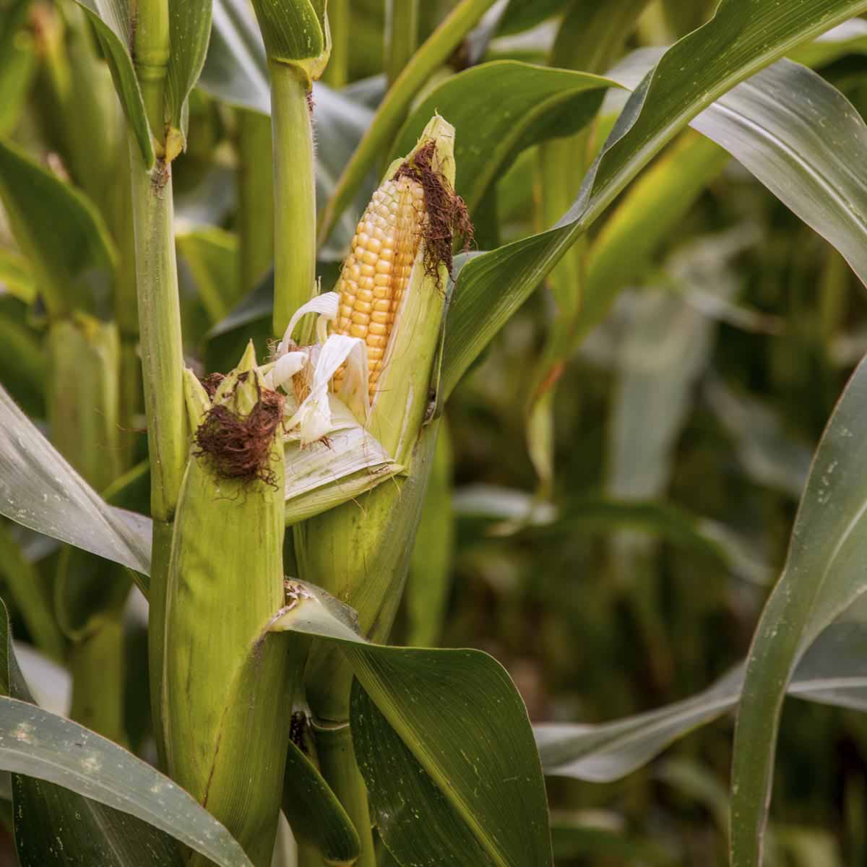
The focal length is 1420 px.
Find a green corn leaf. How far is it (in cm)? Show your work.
Position in the image: (504, 116)
Edges: (389, 157), (608, 79)
Apparent size = √((608 - 389)² + (157 - 79)²) = 232 px
Real size ≈ 12.7 cm
Depth = focal length × real size / apparent size = 1420 × 12.7 / 232 = 77.7 cm
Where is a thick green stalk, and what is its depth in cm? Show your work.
Position in the image: (160, 331)
Edges: (134, 141), (168, 519)
Apparent size = √((168 - 134)² + (519 - 141)²) = 380 px
Real size ≈ 16.1 cm
Depth = focal length × real size / apparent size = 1420 × 16.1 / 380 = 60.2 cm
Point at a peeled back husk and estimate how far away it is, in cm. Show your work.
Position in the image: (399, 425)
Edges: (329, 719), (451, 130)
Apparent size = √((451 - 329)² + (719 - 130)²) = 602 px
Real size ≈ 27.0 cm
Depth = focal length × real size / apparent size = 1420 × 27.0 / 602 = 63.7 cm
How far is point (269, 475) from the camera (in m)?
0.592
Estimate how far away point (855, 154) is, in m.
0.669
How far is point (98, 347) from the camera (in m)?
0.947
